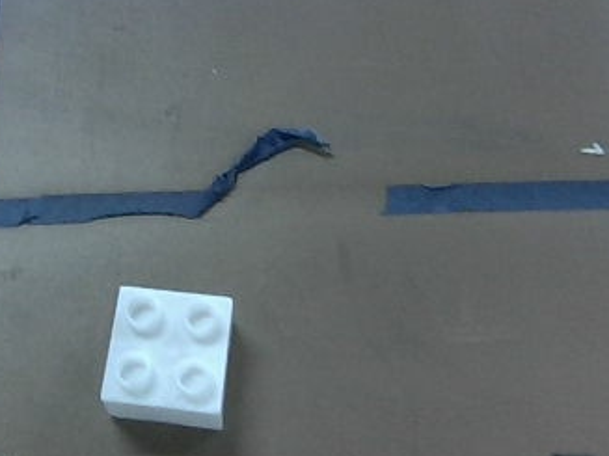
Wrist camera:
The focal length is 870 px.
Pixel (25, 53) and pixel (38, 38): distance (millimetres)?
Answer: 7 mm
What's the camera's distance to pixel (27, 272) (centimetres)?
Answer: 26 cm
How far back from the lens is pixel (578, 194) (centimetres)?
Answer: 28 cm
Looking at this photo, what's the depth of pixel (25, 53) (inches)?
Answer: 11 in
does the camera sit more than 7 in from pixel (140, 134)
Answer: yes
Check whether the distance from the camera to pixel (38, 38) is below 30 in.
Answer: yes
